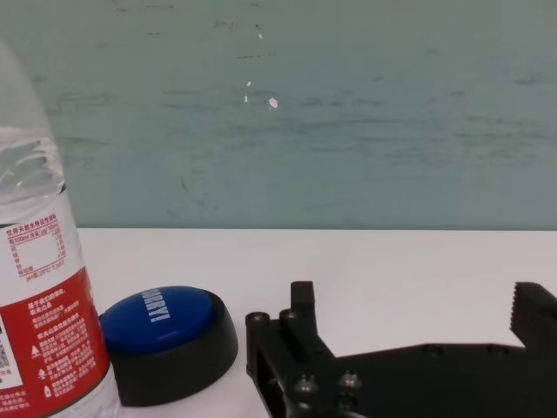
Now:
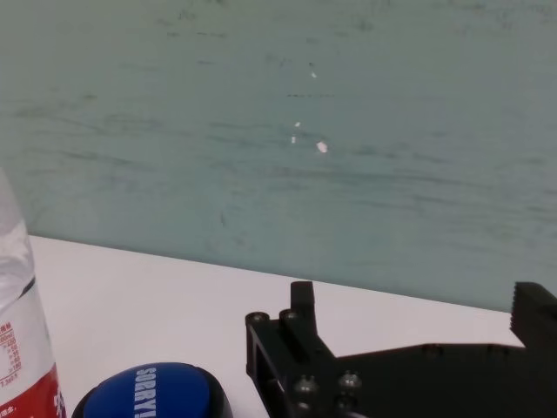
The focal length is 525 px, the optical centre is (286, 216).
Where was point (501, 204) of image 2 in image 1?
[433, 135]
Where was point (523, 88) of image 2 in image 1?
[441, 31]
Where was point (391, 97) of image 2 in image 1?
[331, 50]
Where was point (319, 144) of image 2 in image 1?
[270, 101]
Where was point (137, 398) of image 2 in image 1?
[149, 309]
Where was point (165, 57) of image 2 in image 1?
[114, 32]
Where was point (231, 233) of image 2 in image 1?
[192, 197]
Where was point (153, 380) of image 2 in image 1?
[159, 296]
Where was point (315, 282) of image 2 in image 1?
[277, 230]
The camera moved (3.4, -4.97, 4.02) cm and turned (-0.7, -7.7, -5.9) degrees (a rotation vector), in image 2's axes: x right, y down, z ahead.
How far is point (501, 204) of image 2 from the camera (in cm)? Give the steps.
Same point in image 1: (433, 135)
Lens distortion: small
Corrected for the turn = (433, 135) rotated by (0.7, 7.7, 5.9) degrees = (521, 144)
Shift in y = 144 - 204 = -60 px
Pixels from centre = 144 - 216 = -72 px
Depth = (focal length * move down - pixels from centre * move ahead) / shift = (525 * (-4.97) - (-72) * 4.02) / (-60) = (-2609.25 - (-289.44)) / (-60) = -2319.81 / (-60) = 38.7 cm
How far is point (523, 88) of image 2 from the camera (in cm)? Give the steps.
Same point in image 1: (441, 31)
Lens distortion: small
Corrected for the turn = (441, 31) rotated by (0.7, 7.7, 5.9) degrees = (542, 35)
Shift in y = 35 - 88 = -53 px
Pixels from centre = 35 - 216 = -181 px
Depth = (focal length * move down - pixels from centre * move ahead) / shift = (525 * (-4.97) - (-181) * 4.02) / (-53) = (-2609.25 - (-727.62)) / (-53) = -1881.63 / (-53) = 35.5 cm
